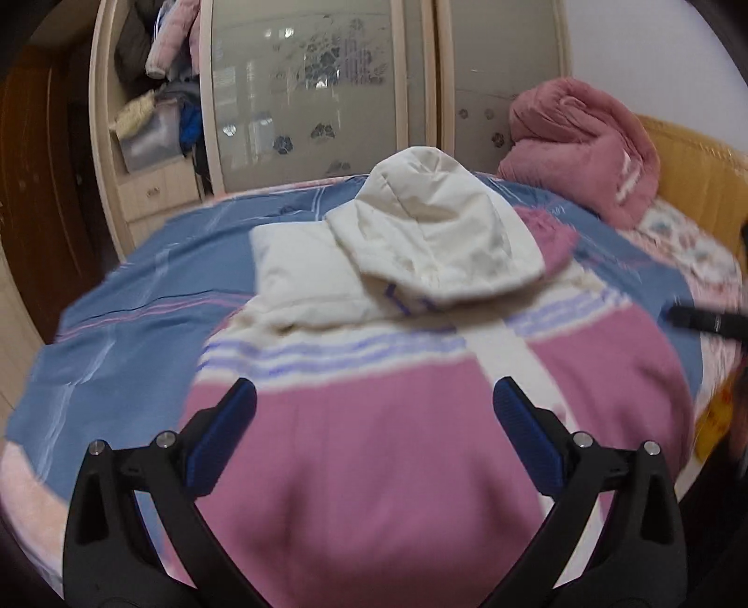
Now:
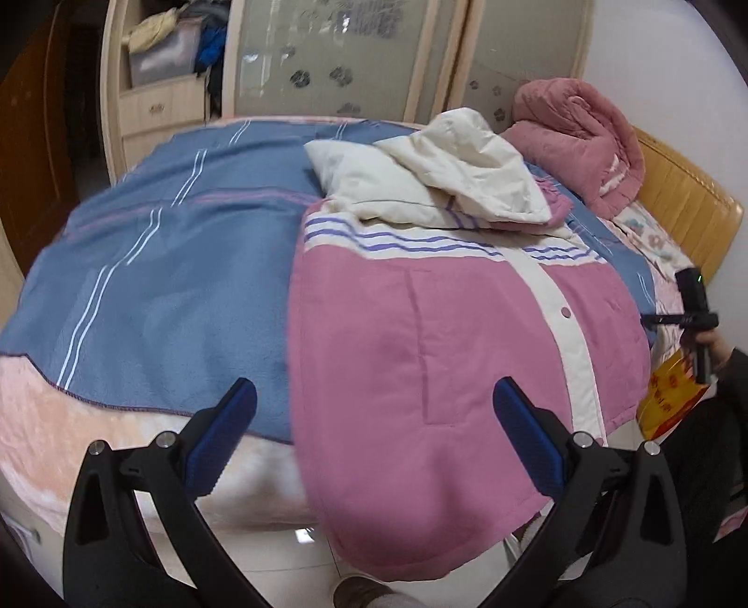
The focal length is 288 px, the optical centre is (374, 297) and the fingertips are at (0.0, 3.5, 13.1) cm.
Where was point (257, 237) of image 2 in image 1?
[180, 359]
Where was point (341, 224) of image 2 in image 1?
[235, 348]
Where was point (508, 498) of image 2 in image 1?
out of view
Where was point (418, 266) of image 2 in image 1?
[317, 399]
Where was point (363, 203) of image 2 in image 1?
[274, 311]
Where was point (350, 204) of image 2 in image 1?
[260, 314]
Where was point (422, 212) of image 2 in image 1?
[349, 308]
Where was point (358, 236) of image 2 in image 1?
[258, 359]
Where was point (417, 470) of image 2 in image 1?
out of view
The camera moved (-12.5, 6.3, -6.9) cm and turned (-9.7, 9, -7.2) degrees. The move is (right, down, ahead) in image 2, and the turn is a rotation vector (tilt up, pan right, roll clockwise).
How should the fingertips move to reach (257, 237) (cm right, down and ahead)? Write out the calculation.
In image 1: (180, 359)
Lens distortion: too large to triangulate
Estimated depth ≈ 28.3 cm
Right of the camera ≈ -12.3 cm
Down from the camera ≈ -6.4 cm
From the fingertips = (right, down, depth) − fingertips = (-12.3, -6.4, 28.3) − (0.0, 3.5, 13.1) = (-12.3, -9.9, 15.2) cm
Would closing now pinch that exact spot? no
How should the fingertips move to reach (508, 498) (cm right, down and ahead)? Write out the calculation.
In image 1: out of view, so can't triangulate
Estimated depth ≈ 16.2 cm
Right of the camera ≈ 10.2 cm
Down from the camera ≈ 15.3 cm
From the fingertips = (right, down, depth) − fingertips = (10.2, 15.3, 16.2) − (0.0, 3.5, 13.1) = (10.2, 11.8, 3.1) cm
Would closing now pinch that exact spot? no
